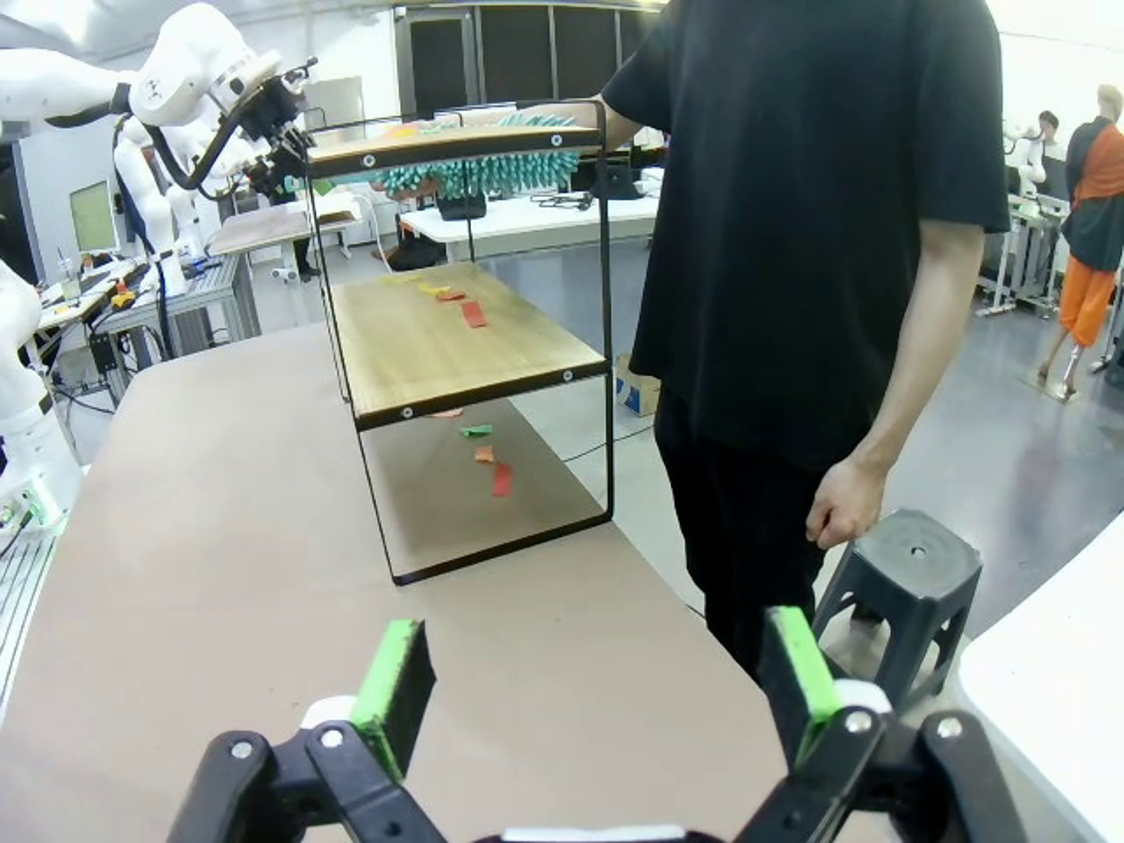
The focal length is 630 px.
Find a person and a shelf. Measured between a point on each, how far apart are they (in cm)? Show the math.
Person: pixel (792, 264), depth ≈ 56.1 cm
Shelf: pixel (459, 343), depth ≈ 56.0 cm
Offset in the image plane ≈ 32.3 cm
Depth offset = 56.1 - 56.0 = 0.1 cm
Distance = √(offset in the image plane² + depth offset²) = √(32.3² + 0.1²) = 32.3 cm
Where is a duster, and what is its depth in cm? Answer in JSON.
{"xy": [490, 172], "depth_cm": 45.5}
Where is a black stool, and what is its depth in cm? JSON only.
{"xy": [905, 571], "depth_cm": 105.6}
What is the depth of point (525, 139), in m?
0.425
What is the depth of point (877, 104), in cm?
44.8
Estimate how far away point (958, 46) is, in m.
0.382
